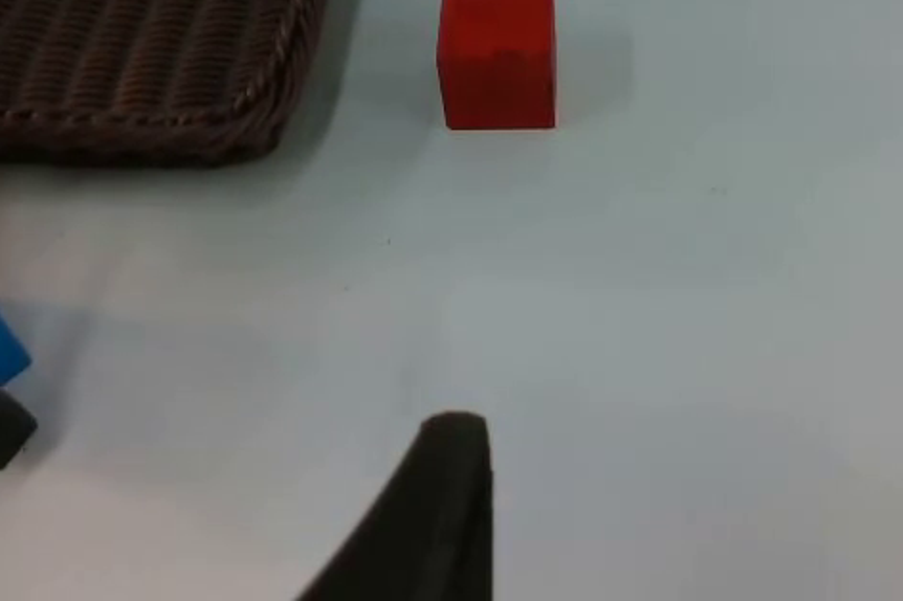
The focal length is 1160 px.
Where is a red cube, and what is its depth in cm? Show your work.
Pixel: (498, 18)
Opposite edges: (437, 54), (553, 52)
Size in the image = √((553 − 437)² + (54 − 52)²) = 116 px
True size ≈ 4.9 cm
Depth = focal length × true size / size in the image = 1160 × 4.9 / 116 = 49.0 cm
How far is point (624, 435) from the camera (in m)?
0.422
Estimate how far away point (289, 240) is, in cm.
48.4
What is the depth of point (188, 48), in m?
0.541
